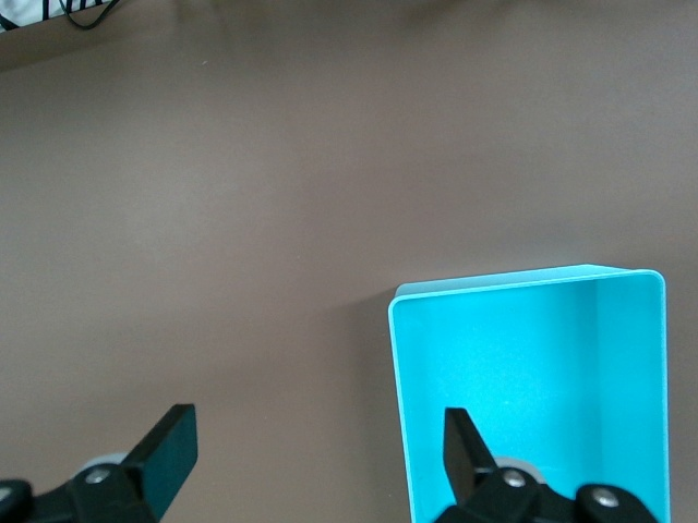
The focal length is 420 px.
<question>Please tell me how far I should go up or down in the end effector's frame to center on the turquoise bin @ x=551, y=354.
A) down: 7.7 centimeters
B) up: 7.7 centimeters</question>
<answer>A) down: 7.7 centimeters</answer>
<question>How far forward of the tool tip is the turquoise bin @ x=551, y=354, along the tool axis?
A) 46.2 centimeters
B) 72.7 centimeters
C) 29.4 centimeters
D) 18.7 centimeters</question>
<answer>C) 29.4 centimeters</answer>
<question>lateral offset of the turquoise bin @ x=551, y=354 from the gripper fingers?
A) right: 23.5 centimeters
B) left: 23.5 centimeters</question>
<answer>A) right: 23.5 centimeters</answer>
